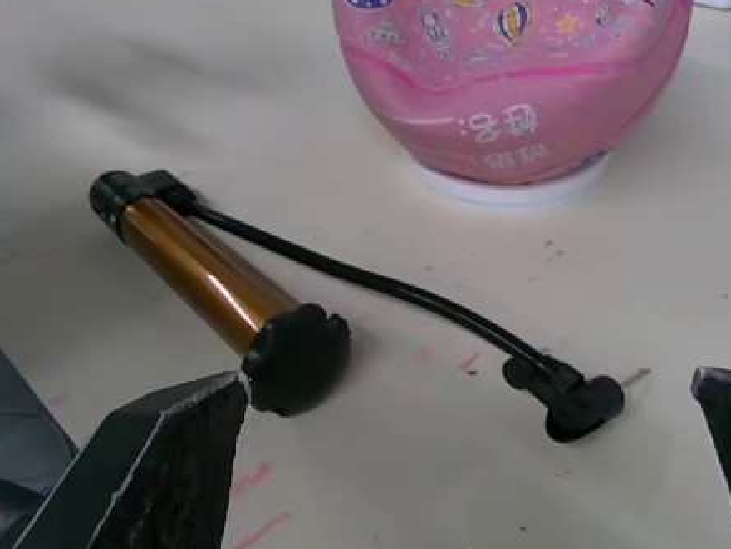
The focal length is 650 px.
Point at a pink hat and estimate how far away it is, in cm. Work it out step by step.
Pixel: (510, 67)
Edges: (349, 69), (673, 69)
Size in pixels = 673 − 349 = 324 px
Real size ≈ 14.7 cm
Distance = focal length × real size ÷ size in pixels = 650 × 14.7 ÷ 324 = 29.5 cm
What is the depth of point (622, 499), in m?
0.224
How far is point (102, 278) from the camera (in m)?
0.328
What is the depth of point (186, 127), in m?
0.427
